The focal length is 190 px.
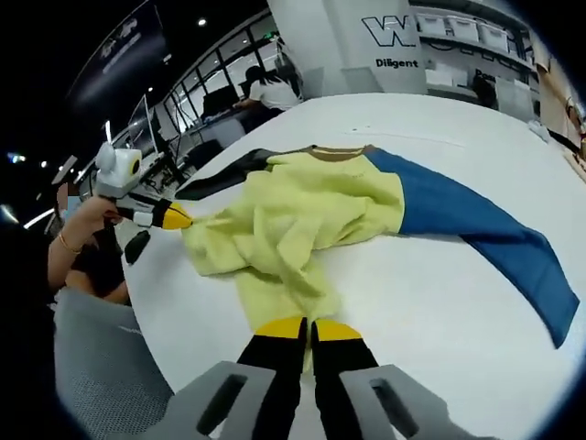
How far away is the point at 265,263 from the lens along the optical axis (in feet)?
0.612

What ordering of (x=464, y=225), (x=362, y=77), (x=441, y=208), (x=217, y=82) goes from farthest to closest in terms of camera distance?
1. (x=217, y=82)
2. (x=362, y=77)
3. (x=441, y=208)
4. (x=464, y=225)

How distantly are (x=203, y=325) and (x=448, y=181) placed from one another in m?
0.366

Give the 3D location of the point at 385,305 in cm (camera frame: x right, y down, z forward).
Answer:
(6.9, 6.5, 14.7)

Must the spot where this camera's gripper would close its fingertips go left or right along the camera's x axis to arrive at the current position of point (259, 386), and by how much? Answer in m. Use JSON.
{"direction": "left", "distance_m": 0.026}

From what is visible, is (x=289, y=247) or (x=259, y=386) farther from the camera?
(x=289, y=247)

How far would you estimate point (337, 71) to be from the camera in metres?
1.338

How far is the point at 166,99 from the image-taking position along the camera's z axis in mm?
3808

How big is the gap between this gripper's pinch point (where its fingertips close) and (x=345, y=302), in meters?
0.042

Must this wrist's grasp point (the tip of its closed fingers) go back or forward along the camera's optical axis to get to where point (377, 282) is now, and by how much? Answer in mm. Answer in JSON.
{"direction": "forward", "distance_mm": 35}

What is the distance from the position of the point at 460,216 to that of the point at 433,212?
0.036 m

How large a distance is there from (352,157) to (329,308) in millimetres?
270

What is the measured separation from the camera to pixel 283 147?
458 mm

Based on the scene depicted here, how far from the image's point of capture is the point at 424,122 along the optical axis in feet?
1.245

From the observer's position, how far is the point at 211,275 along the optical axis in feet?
0.749

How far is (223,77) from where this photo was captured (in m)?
2.956

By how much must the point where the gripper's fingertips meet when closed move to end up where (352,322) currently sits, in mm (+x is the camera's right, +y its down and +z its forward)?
(29, 22, 18)

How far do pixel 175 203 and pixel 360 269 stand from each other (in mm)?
300

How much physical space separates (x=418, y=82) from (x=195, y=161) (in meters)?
3.047

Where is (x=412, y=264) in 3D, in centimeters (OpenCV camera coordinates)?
(10.4, 3.3, 16.3)

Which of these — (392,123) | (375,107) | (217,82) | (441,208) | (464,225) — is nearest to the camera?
(464,225)

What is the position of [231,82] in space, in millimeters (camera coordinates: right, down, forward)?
(-1548, -3132, 2986)

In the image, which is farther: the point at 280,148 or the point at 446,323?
the point at 280,148

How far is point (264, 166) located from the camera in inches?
14.72

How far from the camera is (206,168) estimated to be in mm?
569

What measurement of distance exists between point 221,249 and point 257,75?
2.026 metres

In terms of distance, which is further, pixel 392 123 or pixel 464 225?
pixel 392 123
